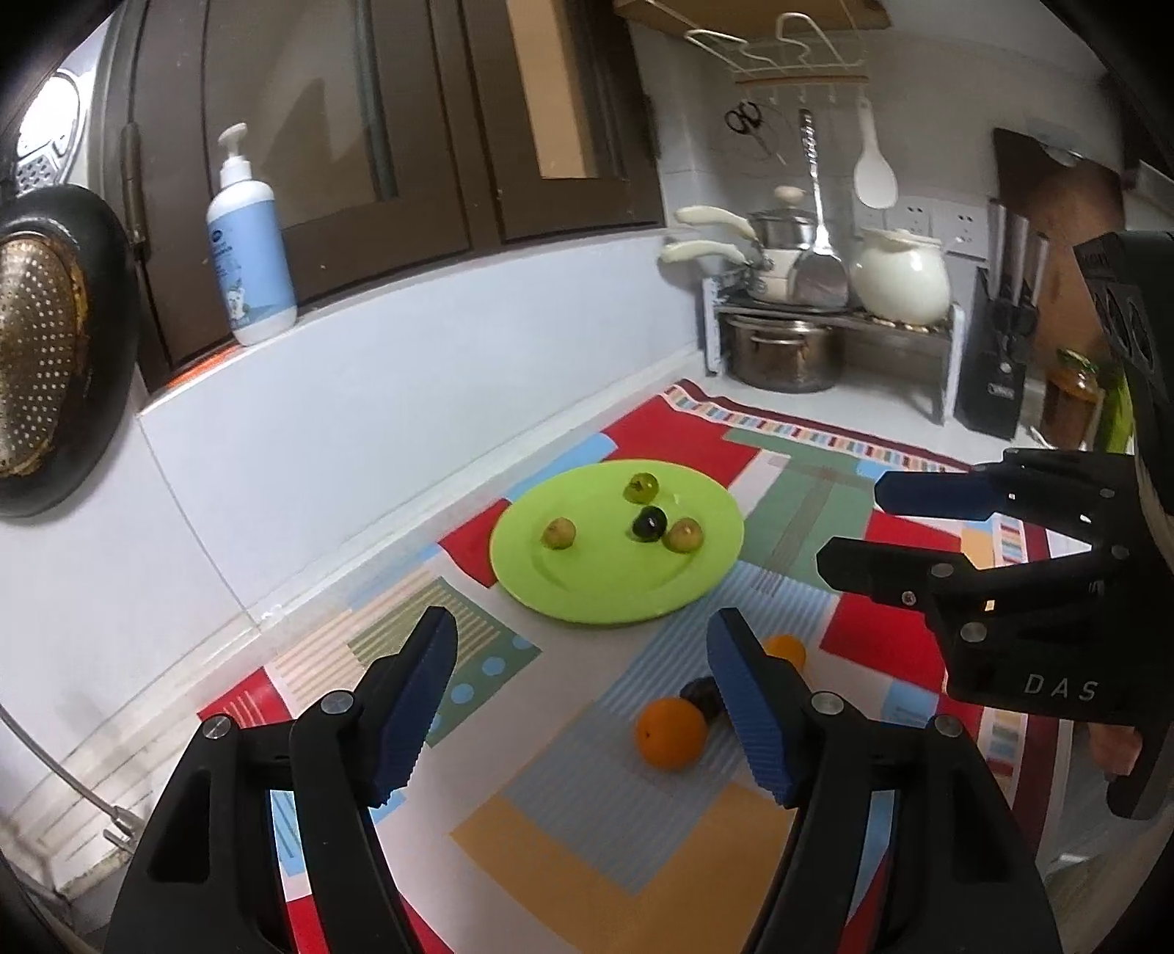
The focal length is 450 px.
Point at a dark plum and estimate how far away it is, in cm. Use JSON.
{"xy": [650, 523], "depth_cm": 37.3}
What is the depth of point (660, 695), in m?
0.264
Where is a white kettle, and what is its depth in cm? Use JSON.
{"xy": [899, 283], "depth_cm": 42.5}
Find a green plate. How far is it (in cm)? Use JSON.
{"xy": [588, 580], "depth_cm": 35.6}
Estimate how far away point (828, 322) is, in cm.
52.6
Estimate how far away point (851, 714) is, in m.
0.066
